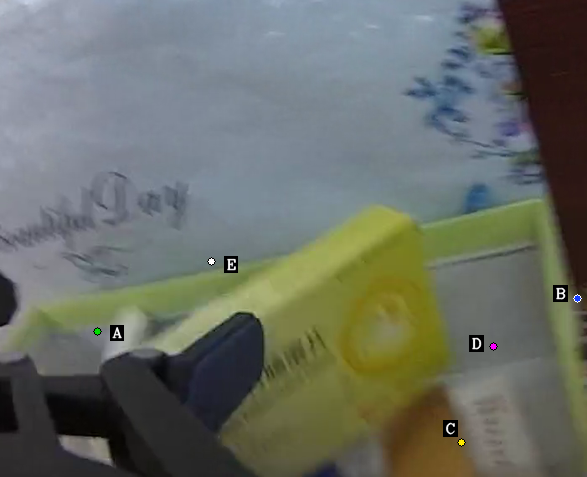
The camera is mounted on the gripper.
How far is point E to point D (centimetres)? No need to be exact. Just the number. 14
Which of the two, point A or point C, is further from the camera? point A
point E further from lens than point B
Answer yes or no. Yes
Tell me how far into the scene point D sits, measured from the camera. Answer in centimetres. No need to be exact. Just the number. 27
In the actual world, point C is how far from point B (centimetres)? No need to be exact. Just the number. 9
